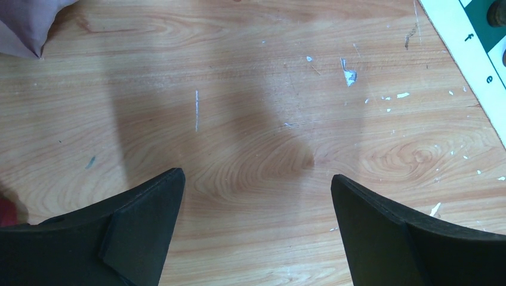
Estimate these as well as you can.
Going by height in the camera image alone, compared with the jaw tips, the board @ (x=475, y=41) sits higher.
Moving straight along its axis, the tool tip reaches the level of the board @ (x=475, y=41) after 8 centimeters.
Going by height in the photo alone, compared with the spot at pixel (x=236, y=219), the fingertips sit higher.
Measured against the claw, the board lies right.
